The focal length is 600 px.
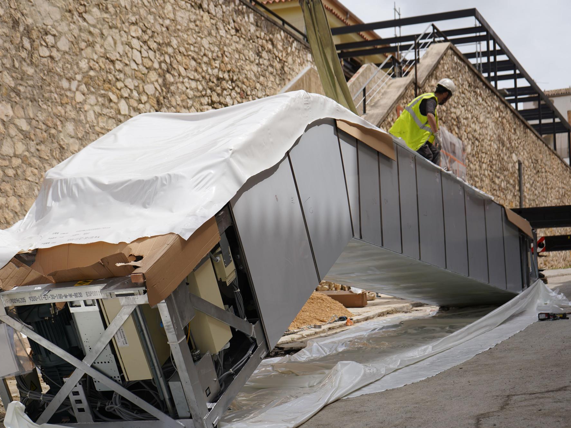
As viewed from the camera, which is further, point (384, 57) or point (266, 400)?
point (384, 57)

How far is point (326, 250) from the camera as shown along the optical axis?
514cm

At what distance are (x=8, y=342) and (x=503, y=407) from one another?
3.07 m

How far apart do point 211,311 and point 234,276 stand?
372 millimetres

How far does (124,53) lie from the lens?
8.98 meters

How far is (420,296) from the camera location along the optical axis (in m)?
9.20

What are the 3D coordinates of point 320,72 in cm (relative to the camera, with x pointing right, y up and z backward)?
(48, 195, -829)

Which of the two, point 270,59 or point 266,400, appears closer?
point 266,400

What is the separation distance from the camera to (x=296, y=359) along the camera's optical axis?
648 centimetres

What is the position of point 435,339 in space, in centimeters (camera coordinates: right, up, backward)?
(190, -158, -761)

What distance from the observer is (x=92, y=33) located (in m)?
8.50

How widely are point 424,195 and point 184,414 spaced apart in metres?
4.24

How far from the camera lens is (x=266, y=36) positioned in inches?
485

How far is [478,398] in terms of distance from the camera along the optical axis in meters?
3.93

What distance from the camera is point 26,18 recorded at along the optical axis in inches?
297

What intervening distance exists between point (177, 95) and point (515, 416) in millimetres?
7900

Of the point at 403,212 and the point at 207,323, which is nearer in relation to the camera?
the point at 207,323

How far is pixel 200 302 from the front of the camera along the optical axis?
12.1 ft

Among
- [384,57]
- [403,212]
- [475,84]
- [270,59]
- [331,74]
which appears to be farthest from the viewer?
[384,57]

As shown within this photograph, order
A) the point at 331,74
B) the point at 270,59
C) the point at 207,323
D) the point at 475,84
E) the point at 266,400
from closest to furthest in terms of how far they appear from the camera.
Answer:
the point at 207,323 → the point at 266,400 → the point at 331,74 → the point at 270,59 → the point at 475,84

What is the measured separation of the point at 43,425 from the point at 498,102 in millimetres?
21142

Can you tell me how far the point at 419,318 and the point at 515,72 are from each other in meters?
17.4

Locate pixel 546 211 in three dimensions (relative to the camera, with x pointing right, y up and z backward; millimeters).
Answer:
(4605, 51, -10673)
